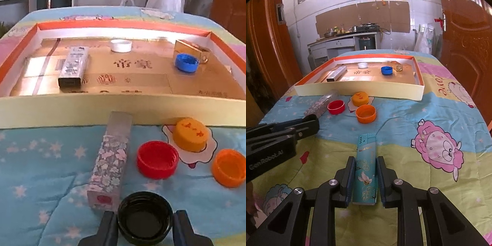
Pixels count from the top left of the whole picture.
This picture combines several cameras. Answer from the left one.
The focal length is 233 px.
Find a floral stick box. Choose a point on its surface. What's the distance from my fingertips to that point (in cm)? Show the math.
Where the fingertips would meet: pixel (146, 218), depth ≈ 13.1 cm
Floral stick box: pixel (111, 163), depth ≈ 14.9 cm
Ahead = object depth − fingertip depth = 14.9 − 13.1 = 1.8 cm
Right of the fingertips ≈ -2.3 cm
Down from the fingertips ≈ -3.1 cm
Distance = √(ahead² + right² + down²) = √(1.8² + (-2.3)² + (-3.1)²) = 4.3 cm
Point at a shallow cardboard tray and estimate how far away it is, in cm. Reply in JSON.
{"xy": [137, 114], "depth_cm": 19.3}
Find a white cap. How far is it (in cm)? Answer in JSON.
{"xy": [120, 45], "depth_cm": 28.7}
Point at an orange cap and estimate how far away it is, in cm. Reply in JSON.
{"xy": [231, 167], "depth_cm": 17.4}
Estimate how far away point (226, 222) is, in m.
0.148
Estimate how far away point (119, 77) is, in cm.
25.1
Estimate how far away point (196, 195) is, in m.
0.161
